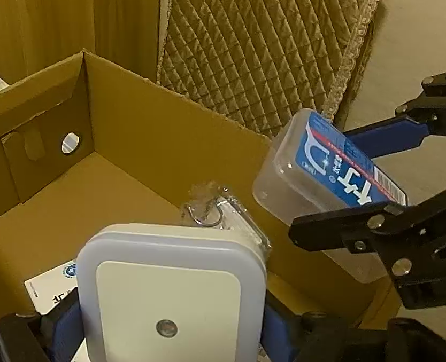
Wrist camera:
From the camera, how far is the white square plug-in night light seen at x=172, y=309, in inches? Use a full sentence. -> The white square plug-in night light seen at x=172, y=309 lies at roughly 4.7 inches from the camera.
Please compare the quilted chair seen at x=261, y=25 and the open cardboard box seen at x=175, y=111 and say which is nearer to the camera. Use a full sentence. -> Measured from the camera, the closer of the quilted chair seen at x=261, y=25 and the open cardboard box seen at x=175, y=111 is the open cardboard box.
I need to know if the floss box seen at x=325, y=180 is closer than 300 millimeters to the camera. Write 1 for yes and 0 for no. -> 1
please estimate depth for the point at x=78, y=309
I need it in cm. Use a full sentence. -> Looking through the camera, the point at x=78, y=309 is about 12.3 centimeters away.
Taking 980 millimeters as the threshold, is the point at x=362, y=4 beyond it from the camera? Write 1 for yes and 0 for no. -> 0
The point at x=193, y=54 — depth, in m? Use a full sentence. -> From where the picture was taken, the point at x=193, y=54 is about 0.802 meters away.
